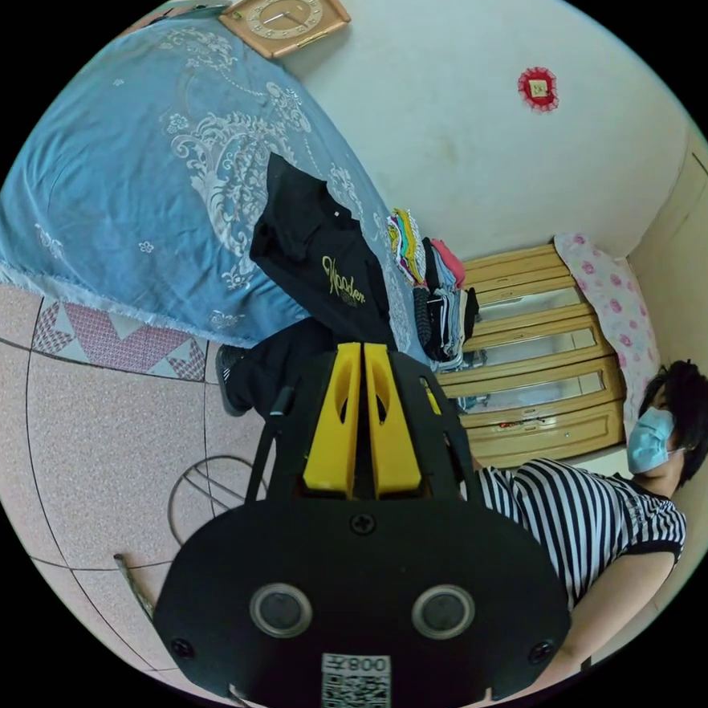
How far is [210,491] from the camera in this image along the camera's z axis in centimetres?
58.2

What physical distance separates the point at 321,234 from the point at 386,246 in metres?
0.63

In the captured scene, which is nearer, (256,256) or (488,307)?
(256,256)

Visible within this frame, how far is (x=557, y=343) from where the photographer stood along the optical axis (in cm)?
125.2

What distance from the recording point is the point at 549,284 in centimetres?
130.7

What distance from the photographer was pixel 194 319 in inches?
15.51

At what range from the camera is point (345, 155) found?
0.74m

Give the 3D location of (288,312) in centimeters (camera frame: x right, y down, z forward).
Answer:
(-13.4, -8.4, 44.6)

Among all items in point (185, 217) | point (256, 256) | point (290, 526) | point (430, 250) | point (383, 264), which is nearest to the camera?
point (290, 526)

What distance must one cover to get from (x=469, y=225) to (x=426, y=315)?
0.82 meters

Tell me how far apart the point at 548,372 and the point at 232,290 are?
187.7cm

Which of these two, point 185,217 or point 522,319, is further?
point 522,319

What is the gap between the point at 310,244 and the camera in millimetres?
432

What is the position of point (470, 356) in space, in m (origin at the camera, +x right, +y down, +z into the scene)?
(0.945, 0.016, 1.678)

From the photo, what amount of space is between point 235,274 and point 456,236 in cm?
169.0

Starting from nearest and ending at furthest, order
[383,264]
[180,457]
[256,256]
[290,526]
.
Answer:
[290,526] → [256,256] → [180,457] → [383,264]

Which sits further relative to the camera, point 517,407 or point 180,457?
point 517,407

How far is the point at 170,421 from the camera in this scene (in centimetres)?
53.1

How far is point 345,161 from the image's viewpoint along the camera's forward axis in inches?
28.43

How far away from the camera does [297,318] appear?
18.60 inches

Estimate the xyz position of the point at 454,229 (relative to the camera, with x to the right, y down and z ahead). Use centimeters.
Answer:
(72.5, -91.0, 139.0)

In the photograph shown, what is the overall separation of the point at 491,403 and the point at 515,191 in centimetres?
148.8

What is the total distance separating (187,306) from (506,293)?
194.1 cm
